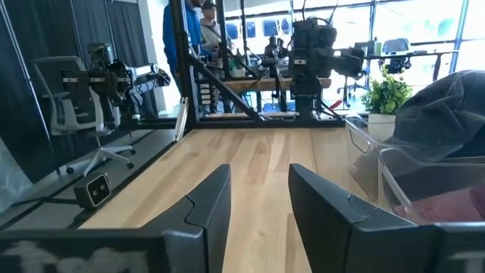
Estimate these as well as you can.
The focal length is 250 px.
[request] how far the hat at column 440, row 117 from gripper fingers
(Unit: centimeters) Just the number.
[reply] 35.0
